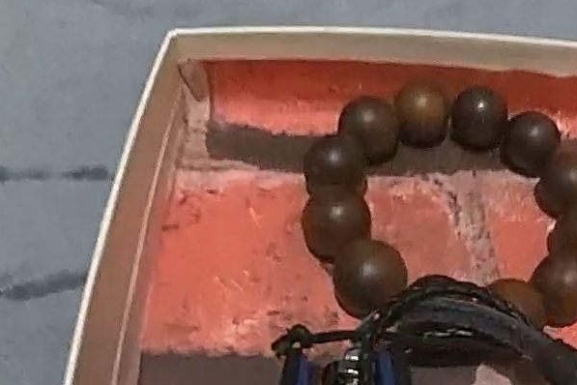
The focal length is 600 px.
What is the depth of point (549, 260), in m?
0.156
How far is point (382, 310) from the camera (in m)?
0.132
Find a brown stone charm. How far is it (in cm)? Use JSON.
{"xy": [368, 268], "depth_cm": 15.1}
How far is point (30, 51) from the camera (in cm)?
22.5
